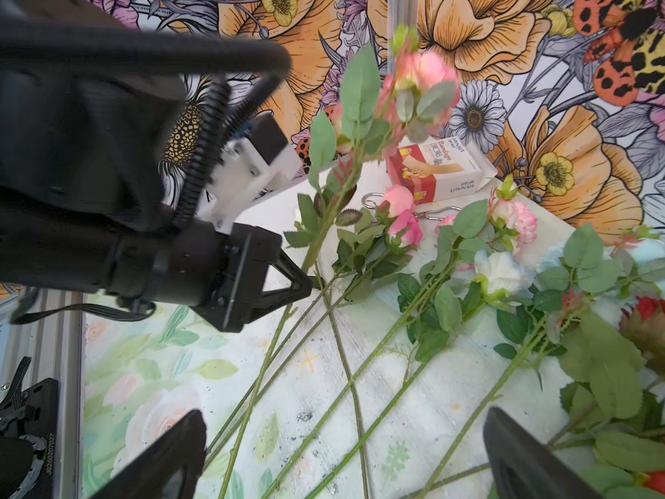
How far are the gripper fingertips from the bandage box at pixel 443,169? (Unit: centimetres) Roughly is fine. Write numbers in words.
Forty-five centimetres
How far forward is the green stem at pixel 326,297, measured from the fingertips along where the gripper points? (Unit: centimetres) Roughly is fine. Write numbers in words.
Twenty-seven centimetres
By how much, and which way, is the green stem at pixel 326,297 off to the side of the gripper? (Unit: centimetres) Roughly is fine. Write numbers in words.
Left by three centimetres
